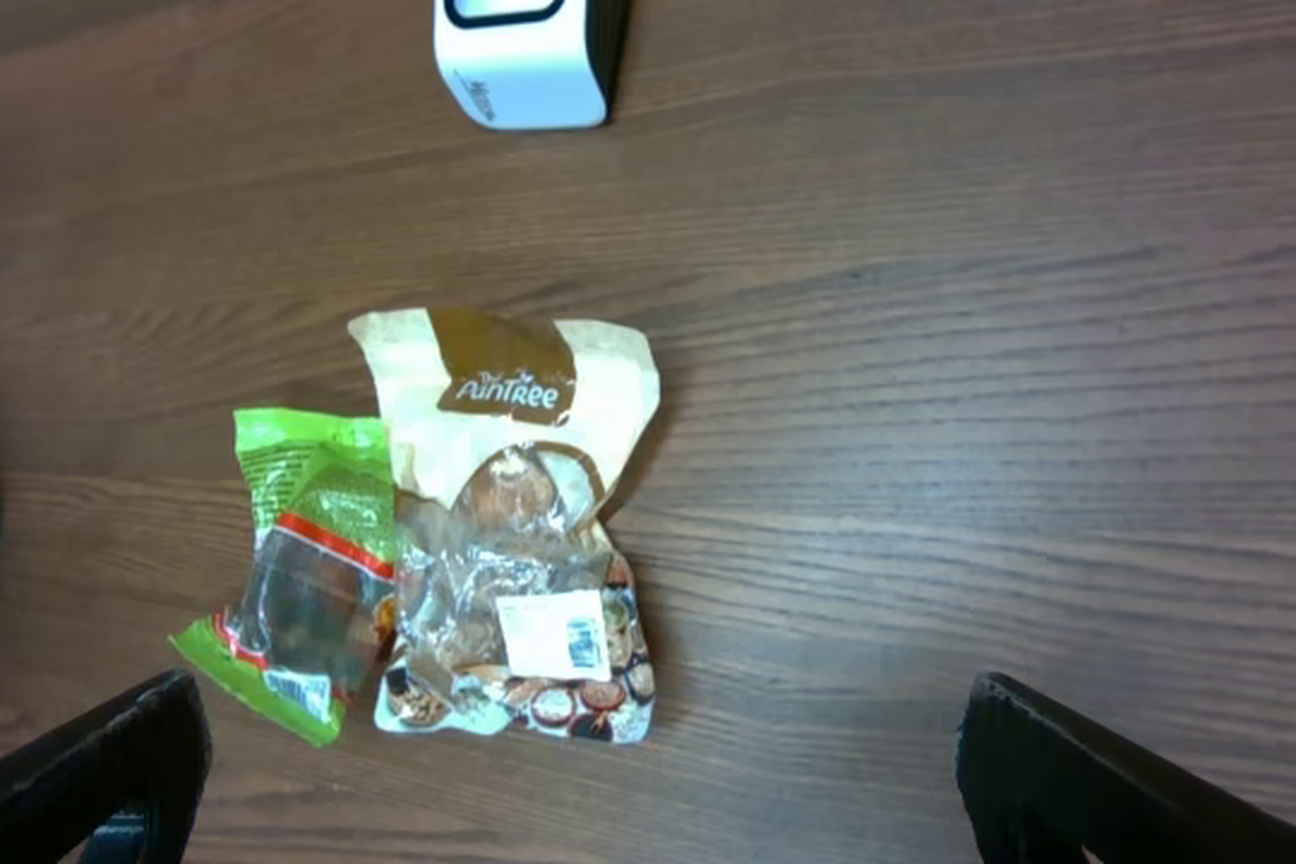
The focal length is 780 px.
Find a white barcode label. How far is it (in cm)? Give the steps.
Pixel: (550, 622)
Edges: (550, 596), (557, 677)
Size in the image = sqrt((557 - 550)^2 + (677 - 596)^2) = 81 px
Real size: about 3.7 cm
Depth = focal length * real size / size in the image = 780 * 3.7 / 81 = 35.6 cm
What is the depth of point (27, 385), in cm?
59.3
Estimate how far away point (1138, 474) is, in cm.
30.8
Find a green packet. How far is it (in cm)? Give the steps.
Pixel: (289, 646)
Edges: (260, 711), (344, 418)
Size in the image = sqrt((344 - 260)^2 + (711 - 418)^2) = 305 px
Real size: about 16.0 cm
Depth = focal length * real size / size in the image = 780 * 16.0 / 305 = 40.9 cm
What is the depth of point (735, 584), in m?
0.361
